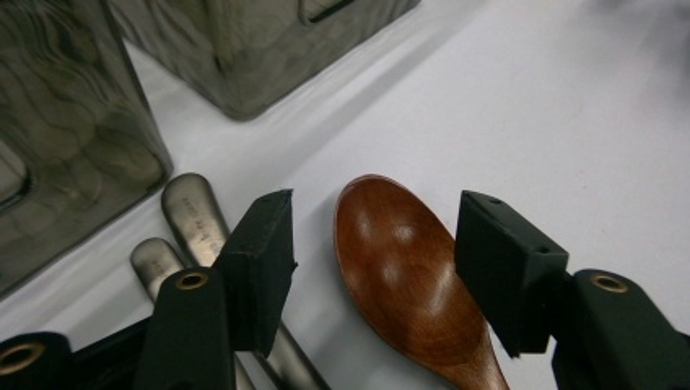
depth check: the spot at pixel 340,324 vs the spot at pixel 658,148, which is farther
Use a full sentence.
As for the spot at pixel 340,324 and the spot at pixel 658,148, the farther away is the spot at pixel 658,148.
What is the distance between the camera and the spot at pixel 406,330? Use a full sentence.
The spot at pixel 406,330 appears at a camera distance of 108 millimeters.
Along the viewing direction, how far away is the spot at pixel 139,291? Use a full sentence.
The z-distance from the camera to the spot at pixel 139,291 is 113 millimeters.
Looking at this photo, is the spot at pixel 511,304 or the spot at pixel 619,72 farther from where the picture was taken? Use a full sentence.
Of the spot at pixel 511,304 and the spot at pixel 619,72, the one with the larger depth is the spot at pixel 619,72.
